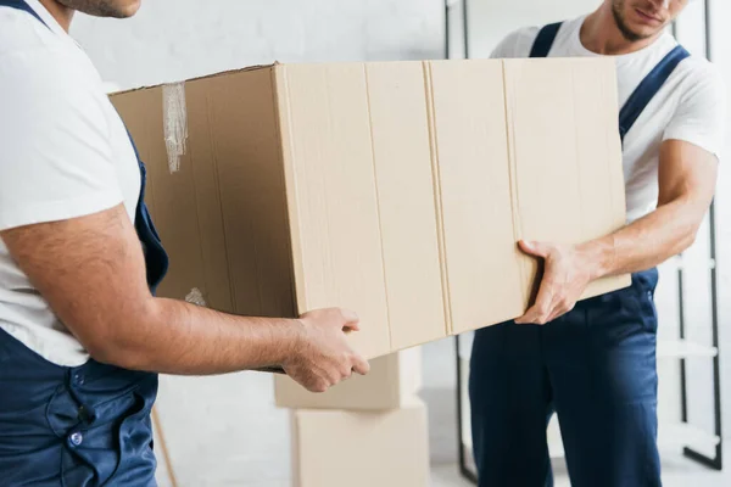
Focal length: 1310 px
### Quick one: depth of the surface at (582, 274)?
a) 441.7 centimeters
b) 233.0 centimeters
b

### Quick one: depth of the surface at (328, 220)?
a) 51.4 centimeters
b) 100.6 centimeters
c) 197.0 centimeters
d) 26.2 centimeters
c

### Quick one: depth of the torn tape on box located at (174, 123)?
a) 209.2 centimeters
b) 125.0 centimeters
a

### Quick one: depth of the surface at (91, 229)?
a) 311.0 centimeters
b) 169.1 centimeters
b

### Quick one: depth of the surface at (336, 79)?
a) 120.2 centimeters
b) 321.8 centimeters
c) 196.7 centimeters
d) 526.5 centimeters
c

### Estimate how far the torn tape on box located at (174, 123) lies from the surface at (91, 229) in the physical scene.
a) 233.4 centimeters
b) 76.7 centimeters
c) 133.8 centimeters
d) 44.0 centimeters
d

